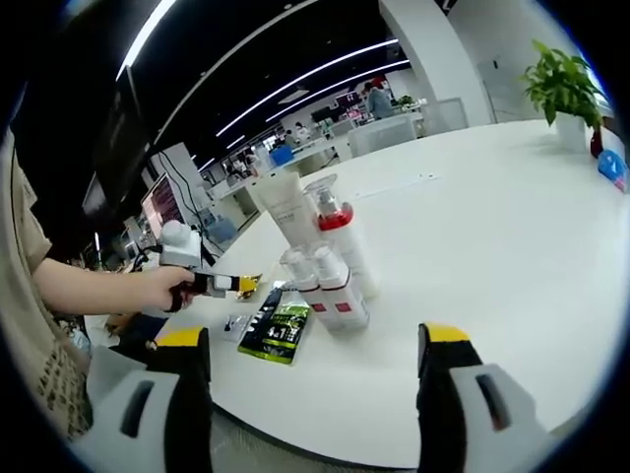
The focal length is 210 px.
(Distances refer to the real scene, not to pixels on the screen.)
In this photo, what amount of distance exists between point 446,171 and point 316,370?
1.806ft

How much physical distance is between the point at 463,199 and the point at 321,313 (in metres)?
0.350

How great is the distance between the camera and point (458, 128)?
1.251 m

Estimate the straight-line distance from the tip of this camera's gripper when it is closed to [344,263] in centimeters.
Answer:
8.2

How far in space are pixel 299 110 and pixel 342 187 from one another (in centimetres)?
524.1

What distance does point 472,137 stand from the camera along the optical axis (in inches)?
23.17

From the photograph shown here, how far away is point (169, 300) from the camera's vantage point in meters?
0.249

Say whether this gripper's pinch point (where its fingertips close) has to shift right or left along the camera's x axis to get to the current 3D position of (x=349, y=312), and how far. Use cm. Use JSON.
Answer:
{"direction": "right", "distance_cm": 2.9}

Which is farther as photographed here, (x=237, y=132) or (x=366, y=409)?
(x=237, y=132)

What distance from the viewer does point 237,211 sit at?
3681 mm

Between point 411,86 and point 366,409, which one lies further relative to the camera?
point 411,86

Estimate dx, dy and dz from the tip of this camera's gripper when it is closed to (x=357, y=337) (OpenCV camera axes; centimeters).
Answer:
(4.2, 6.5, 9.4)

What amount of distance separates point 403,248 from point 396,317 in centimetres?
13.1

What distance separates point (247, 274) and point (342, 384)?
0.372m

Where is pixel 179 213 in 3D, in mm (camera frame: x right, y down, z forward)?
(-447, -76, 590)

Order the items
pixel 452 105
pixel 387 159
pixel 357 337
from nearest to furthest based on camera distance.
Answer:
1. pixel 357 337
2. pixel 387 159
3. pixel 452 105

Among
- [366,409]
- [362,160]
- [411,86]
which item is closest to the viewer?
[366,409]

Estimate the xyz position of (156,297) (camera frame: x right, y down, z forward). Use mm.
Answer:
(-223, 87, 223)

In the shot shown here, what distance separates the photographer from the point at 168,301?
0.804 ft

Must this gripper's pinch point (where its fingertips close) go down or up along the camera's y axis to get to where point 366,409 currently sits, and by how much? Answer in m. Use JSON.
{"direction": "down", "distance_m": 0.109}

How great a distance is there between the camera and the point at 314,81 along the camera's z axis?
420.8 centimetres

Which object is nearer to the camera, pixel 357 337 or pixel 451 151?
pixel 357 337

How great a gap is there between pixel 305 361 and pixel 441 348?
0.194 meters

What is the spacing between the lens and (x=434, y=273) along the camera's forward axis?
0.788 ft

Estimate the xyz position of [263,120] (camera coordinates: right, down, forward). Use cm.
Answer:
(-133.4, -310.8, 486.1)

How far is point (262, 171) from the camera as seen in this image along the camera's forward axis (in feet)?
9.468

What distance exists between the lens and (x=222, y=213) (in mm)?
3399
